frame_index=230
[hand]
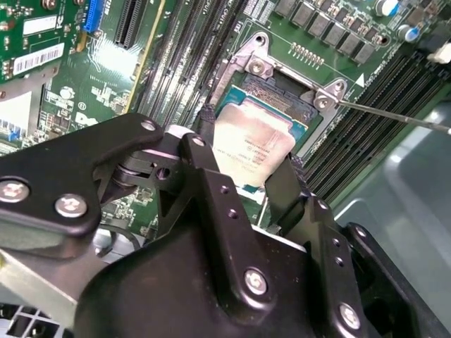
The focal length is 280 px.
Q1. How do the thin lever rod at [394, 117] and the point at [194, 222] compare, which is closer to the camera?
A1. the point at [194, 222]

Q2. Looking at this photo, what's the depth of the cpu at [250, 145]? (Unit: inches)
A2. 5.7in

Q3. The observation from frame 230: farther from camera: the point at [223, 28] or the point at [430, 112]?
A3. the point at [430, 112]

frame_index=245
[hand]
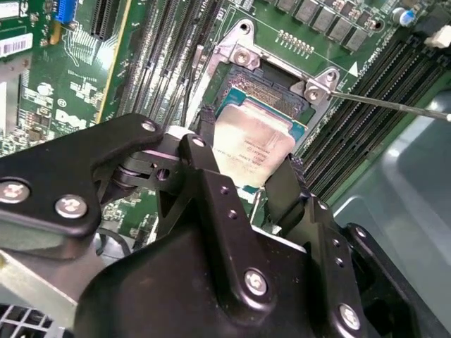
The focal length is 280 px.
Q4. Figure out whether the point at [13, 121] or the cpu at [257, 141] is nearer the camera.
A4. the cpu at [257, 141]

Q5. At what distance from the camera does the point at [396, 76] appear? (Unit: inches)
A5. 6.1in

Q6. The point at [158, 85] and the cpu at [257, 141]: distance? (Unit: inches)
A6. 2.7in

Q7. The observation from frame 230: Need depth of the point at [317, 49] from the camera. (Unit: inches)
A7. 6.2in

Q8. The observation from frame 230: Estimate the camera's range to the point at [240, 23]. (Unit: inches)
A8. 6.0in

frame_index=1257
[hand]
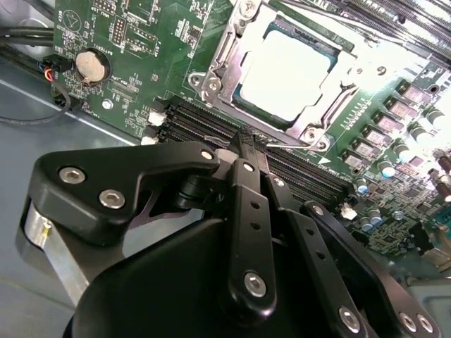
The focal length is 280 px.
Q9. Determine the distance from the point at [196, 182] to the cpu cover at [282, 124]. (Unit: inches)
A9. 3.6in

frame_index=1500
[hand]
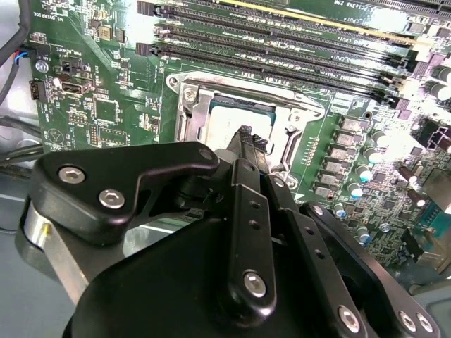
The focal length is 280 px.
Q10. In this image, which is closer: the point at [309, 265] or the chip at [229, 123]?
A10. the point at [309, 265]

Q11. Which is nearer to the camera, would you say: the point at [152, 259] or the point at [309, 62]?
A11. the point at [152, 259]

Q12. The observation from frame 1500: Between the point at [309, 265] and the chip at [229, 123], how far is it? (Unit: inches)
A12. 4.7in

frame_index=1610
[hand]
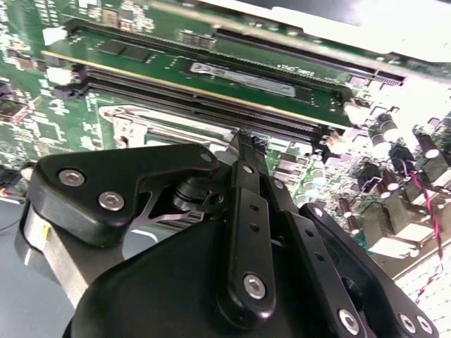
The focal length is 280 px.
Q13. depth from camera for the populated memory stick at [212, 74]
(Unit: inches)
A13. 4.9in

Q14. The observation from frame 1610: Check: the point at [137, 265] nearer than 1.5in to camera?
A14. nope

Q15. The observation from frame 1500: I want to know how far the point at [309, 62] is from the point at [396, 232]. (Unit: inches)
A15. 6.0in

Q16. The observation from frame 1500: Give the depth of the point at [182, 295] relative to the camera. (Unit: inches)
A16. 2.4in

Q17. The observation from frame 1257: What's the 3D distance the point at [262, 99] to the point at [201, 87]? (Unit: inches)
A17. 1.5in

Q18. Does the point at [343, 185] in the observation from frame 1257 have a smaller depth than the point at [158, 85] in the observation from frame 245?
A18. nope

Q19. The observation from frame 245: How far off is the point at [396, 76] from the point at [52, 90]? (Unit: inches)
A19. 8.0in

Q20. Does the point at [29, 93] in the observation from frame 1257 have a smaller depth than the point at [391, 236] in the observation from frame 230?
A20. nope

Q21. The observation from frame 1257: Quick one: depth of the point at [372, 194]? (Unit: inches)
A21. 7.9in

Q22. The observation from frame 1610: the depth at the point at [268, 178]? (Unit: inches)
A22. 5.0in

